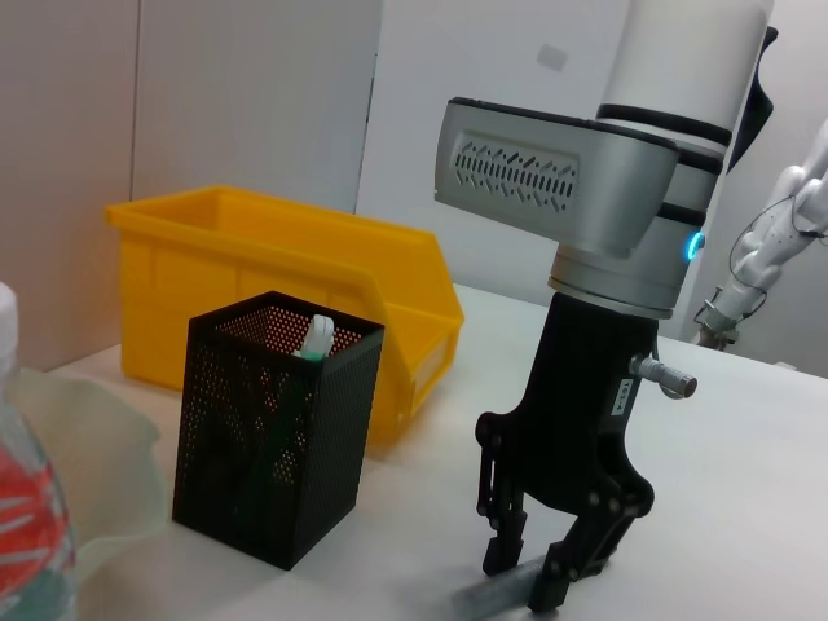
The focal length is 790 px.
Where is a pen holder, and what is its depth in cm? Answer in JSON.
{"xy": [274, 421], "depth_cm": 36.3}
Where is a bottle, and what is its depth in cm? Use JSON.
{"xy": [35, 533], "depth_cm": 19.9}
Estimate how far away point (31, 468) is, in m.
0.199
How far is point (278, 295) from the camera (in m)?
0.429
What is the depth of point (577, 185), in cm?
28.5
